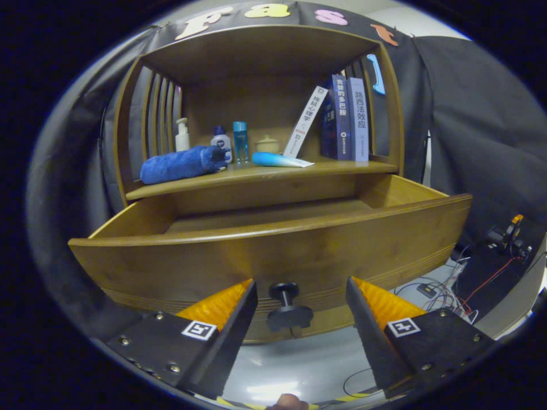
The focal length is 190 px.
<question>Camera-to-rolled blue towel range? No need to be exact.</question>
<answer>32 centimeters from the camera.</answer>
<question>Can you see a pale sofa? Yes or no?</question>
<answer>No</answer>
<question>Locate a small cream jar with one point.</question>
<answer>(267, 144)</answer>
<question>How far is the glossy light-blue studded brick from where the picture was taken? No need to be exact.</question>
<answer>I don't see the glossy light-blue studded brick anywhere in the frame.</answer>
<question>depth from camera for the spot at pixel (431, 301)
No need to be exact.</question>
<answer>Depth: 55 centimeters.</answer>
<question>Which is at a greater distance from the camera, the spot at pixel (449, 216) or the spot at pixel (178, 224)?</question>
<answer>The spot at pixel (178, 224).</answer>
